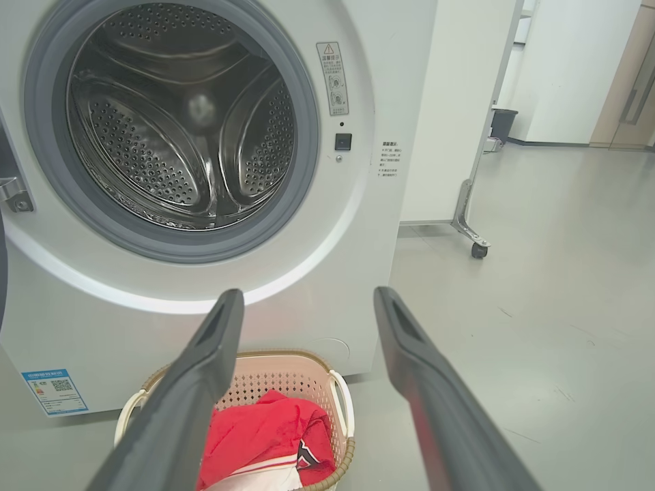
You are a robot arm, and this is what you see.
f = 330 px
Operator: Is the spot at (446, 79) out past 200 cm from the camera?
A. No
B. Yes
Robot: A.
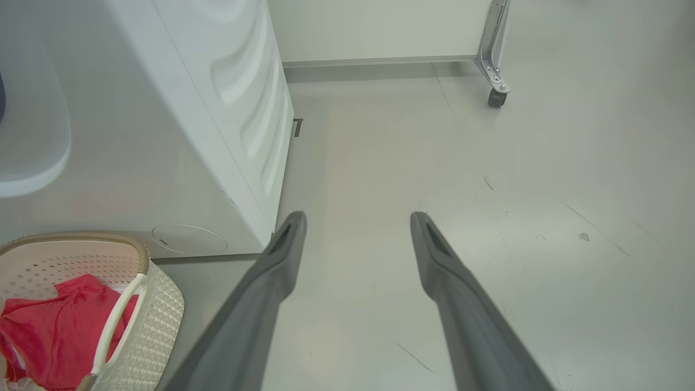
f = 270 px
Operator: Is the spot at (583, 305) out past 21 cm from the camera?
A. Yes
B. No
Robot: A.
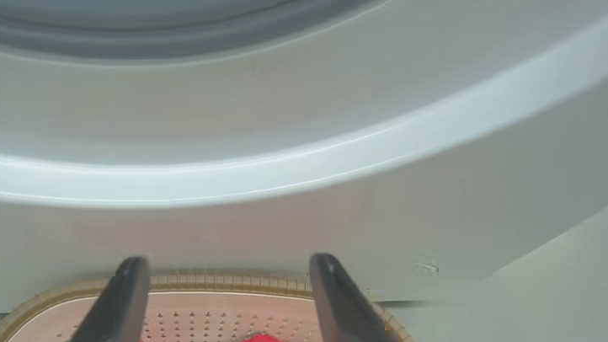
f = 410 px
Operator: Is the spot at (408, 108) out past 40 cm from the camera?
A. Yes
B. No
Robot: B.
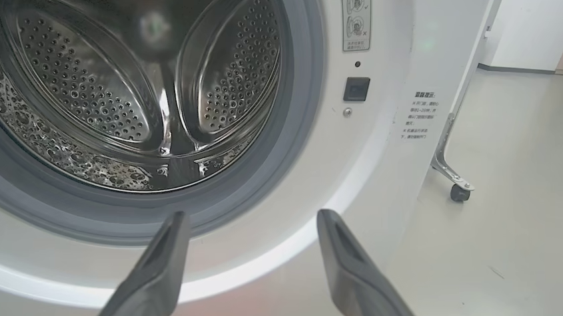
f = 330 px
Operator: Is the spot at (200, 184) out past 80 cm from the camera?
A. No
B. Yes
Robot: A.
